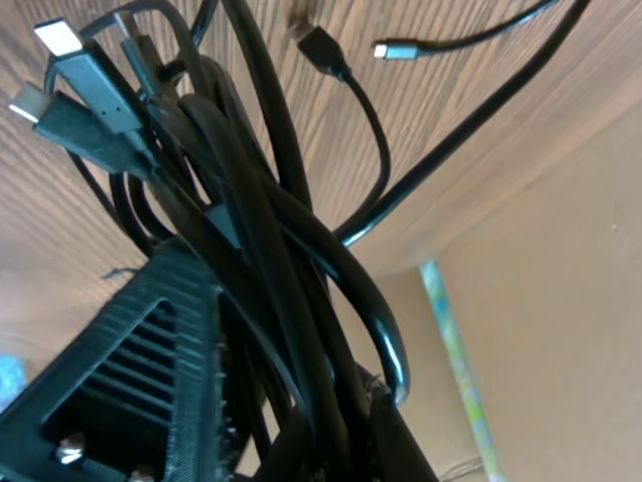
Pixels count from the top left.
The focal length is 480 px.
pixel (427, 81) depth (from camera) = 13.6 inches
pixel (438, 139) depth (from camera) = 17.6 inches
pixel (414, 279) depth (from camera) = 42.3 inches
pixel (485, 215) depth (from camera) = 31.0 inches
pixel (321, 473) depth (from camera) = 2.6 inches
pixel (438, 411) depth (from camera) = 39.0 inches
